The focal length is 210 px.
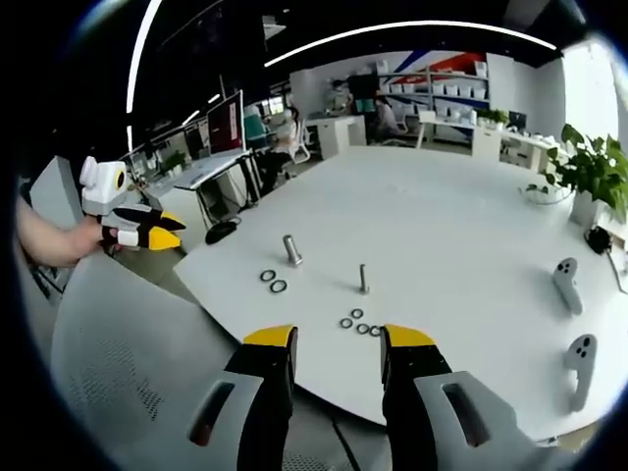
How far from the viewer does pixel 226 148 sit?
739 mm

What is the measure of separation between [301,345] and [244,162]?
2.387ft

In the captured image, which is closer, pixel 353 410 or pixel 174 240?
pixel 353 410

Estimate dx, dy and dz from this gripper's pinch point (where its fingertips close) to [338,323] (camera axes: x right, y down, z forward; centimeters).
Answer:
(0.1, 7.3, 16.3)

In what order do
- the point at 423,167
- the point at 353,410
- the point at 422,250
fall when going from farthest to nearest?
the point at 423,167 → the point at 422,250 → the point at 353,410

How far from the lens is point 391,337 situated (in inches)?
3.55

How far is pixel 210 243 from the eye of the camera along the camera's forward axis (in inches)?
21.52

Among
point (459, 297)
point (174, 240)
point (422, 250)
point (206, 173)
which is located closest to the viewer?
point (174, 240)

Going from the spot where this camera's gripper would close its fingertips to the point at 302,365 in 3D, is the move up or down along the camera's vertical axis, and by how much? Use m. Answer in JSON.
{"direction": "down", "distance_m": 0.119}

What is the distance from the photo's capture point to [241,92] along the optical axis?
1.872ft

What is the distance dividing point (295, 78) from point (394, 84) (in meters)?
2.537

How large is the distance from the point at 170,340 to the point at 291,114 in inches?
127.38

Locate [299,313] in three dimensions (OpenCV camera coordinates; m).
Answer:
(-0.048, 0.123, 0.316)

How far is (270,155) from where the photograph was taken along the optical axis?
8.608ft

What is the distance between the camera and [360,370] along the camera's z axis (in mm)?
224

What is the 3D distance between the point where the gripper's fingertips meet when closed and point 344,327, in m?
0.173

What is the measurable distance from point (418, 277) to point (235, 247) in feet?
1.427

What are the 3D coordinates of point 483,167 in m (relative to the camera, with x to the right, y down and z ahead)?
(0.696, -0.316, 0.715)

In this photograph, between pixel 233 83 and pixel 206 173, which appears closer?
pixel 206 173

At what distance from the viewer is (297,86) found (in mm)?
4331

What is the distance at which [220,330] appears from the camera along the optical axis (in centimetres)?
32.1

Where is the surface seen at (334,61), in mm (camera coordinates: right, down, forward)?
(114, -4563, 3966)

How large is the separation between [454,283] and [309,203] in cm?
46.7

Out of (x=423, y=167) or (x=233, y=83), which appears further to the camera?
(x=233, y=83)

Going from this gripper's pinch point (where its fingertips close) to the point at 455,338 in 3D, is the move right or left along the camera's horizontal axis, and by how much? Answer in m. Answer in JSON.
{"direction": "right", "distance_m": 0.164}

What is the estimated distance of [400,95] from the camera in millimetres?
4038

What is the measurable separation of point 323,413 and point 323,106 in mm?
5691
